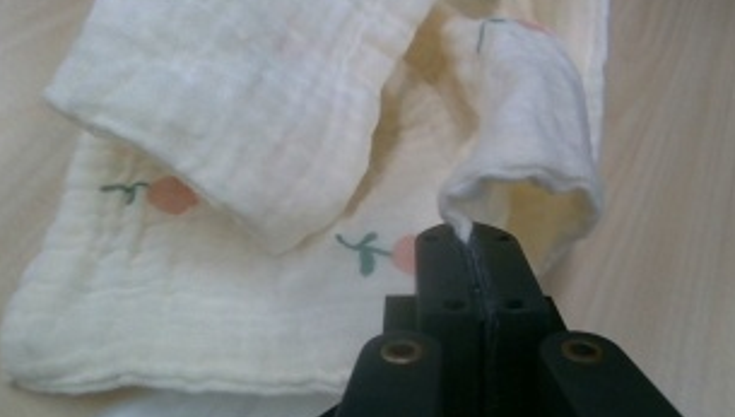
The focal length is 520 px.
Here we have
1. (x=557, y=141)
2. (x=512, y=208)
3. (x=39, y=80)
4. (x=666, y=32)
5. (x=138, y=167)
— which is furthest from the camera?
(x=666, y=32)

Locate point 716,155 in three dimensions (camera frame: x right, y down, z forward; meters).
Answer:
(0.135, -0.021, 0.191)

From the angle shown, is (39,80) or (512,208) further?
(39,80)

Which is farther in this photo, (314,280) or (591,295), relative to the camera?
(591,295)

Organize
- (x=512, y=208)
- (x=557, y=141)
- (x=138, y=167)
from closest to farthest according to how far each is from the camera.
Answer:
(x=557, y=141) → (x=512, y=208) → (x=138, y=167)

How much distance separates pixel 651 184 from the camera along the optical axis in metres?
0.179

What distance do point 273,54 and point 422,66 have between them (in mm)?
59

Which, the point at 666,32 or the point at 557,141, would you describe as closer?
the point at 557,141

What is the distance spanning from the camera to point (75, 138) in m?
0.167

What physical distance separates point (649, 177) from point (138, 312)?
168mm

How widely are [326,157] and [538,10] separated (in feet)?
0.290

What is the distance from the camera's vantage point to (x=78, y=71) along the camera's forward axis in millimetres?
105

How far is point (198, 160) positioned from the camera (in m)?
0.107

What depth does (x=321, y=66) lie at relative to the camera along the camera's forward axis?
0.137m

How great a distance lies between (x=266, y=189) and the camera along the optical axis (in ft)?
0.383

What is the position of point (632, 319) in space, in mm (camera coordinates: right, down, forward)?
(80, 33, 150)

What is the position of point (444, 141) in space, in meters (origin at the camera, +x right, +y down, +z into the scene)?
(0.025, -0.022, 0.170)

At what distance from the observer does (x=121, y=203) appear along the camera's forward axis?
141mm

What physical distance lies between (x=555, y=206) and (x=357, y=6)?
74 millimetres

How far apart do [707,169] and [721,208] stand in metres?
0.017

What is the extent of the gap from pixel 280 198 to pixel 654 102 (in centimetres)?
16.4

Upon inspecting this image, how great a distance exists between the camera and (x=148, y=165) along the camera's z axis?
5.92 inches

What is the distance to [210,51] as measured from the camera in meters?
0.118
